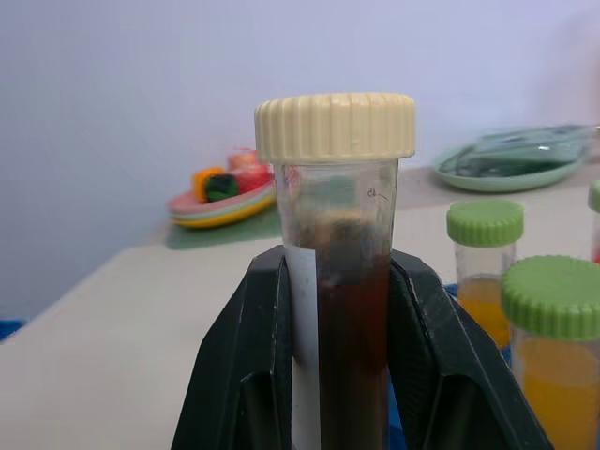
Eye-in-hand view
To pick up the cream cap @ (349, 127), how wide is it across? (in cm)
1.2

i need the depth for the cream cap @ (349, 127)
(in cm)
6.6

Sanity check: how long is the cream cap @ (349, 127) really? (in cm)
3.1

